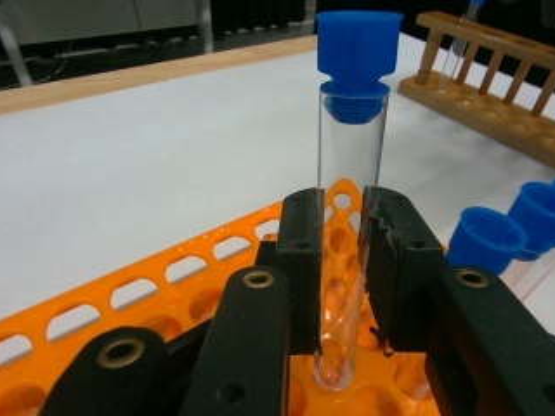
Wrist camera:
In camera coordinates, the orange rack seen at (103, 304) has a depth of 151 millimetres.
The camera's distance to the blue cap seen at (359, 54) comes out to 62 millimetres.
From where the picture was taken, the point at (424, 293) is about 75 millimetres away.
